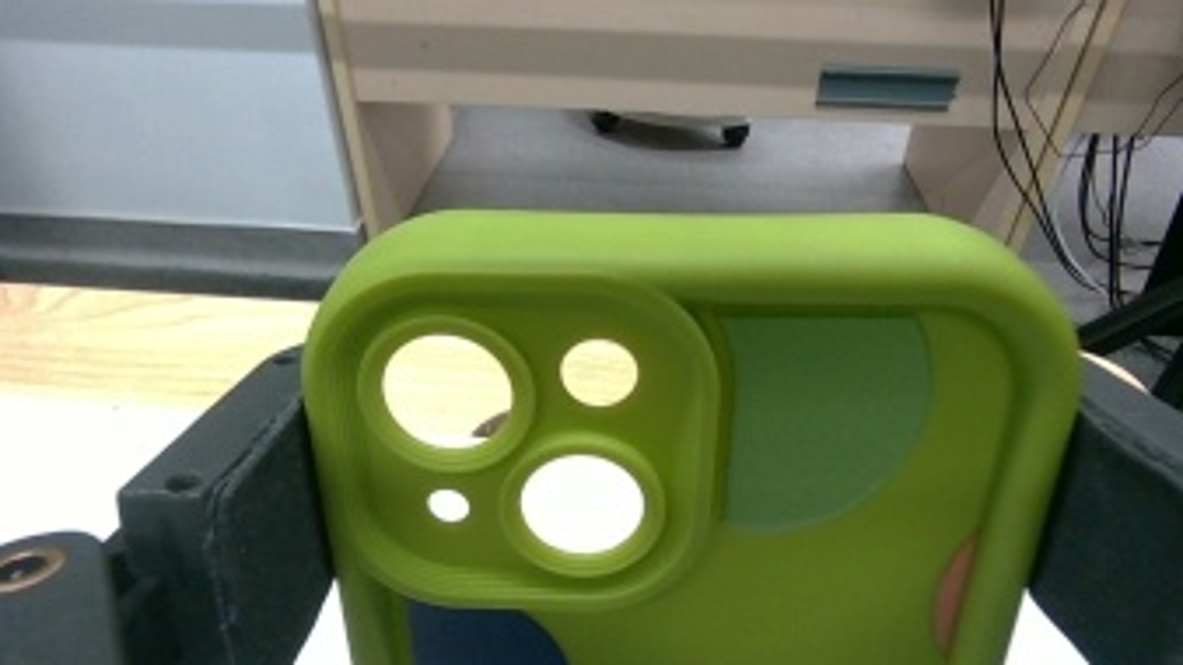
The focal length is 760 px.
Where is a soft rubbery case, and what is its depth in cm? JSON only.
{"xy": [824, 439], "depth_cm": 7.7}
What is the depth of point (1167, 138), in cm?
119.9
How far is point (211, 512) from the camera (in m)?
0.06
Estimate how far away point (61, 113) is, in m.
1.35
